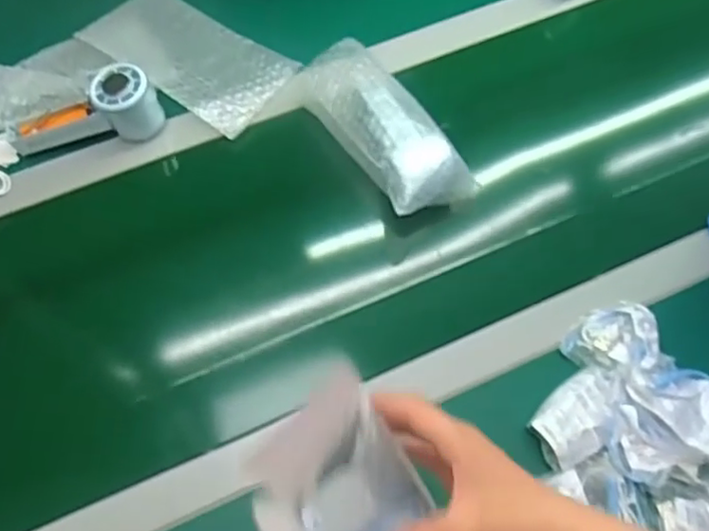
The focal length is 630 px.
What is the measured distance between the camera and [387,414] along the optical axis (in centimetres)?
36.6

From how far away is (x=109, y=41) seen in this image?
691 mm

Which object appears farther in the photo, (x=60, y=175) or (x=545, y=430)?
(x=60, y=175)

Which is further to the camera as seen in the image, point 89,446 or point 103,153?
point 89,446

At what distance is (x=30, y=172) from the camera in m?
0.650

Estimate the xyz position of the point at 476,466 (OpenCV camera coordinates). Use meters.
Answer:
(0.068, 0.112, 0.350)

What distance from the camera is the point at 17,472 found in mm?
818

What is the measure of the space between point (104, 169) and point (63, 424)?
40.1 cm

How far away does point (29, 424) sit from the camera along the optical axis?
2.735 feet

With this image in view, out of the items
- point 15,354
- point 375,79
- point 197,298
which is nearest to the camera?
point 375,79

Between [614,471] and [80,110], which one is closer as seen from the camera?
[614,471]

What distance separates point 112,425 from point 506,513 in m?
0.723

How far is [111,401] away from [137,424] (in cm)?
5.2

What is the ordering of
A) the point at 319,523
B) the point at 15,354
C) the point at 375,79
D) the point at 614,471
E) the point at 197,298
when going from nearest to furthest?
the point at 319,523 → the point at 614,471 → the point at 375,79 → the point at 15,354 → the point at 197,298

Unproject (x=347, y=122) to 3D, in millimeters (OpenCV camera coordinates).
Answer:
(-7, -141, 624)

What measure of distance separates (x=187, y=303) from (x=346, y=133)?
0.465m

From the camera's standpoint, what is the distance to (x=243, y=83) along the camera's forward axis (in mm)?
683

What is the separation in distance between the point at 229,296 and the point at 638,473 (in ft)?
2.253

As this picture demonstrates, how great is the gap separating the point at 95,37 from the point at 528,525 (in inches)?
25.32

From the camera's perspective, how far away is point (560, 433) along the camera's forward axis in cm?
51.1

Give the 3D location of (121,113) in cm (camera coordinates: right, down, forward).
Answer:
(-23.6, -15.4, 63.8)

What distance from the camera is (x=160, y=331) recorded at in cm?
95.5

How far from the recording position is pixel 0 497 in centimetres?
80.2
